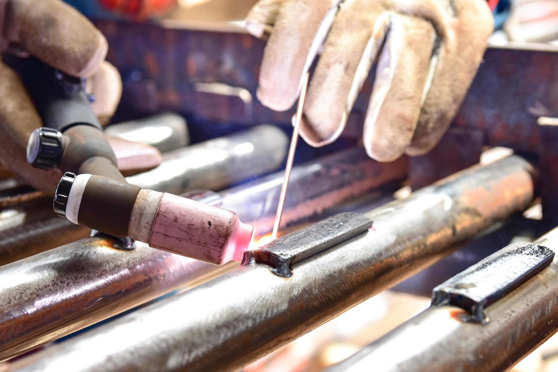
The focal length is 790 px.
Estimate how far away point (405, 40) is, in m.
0.453
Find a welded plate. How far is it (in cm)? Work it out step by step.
Position in the image: (308, 242)
Edges: (242, 264), (369, 218)
Apparent span = sqrt((369 - 242)^2 + (264 - 218)^2) = 135 px
Physical span ≈ 6.1 cm
Depth = focal length * physical span / apparent span = 790 * 6.1 / 135 = 35.7 cm
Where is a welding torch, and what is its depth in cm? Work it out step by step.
Position in the image: (107, 185)
Edges: (10, 62), (223, 263)
Apparent span = sqrt((223 - 10)^2 + (263 - 62)^2) = 293 px
Physical span ≈ 12.5 cm
Depth = focal length * physical span / apparent span = 790 * 12.5 / 293 = 33.7 cm
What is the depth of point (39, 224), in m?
0.415
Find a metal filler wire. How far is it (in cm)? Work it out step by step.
Position in the image: (291, 155)
Edges: (274, 237), (308, 72)
Apparent span = sqrt((308 - 274)^2 + (237 - 72)^2) = 168 px
Physical span ≈ 9.4 cm
Depth = focal length * physical span / apparent span = 790 * 9.4 / 168 = 44.2 cm
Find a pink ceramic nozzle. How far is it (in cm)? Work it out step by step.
Position in the image: (199, 230)
Edges: (154, 219), (248, 243)
Apparent span = sqrt((248 - 154)^2 + (243 - 219)^2) = 97 px
Physical span ≈ 4.1 cm
Depth = focal length * physical span / apparent span = 790 * 4.1 / 97 = 33.4 cm
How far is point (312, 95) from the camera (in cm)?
45.8
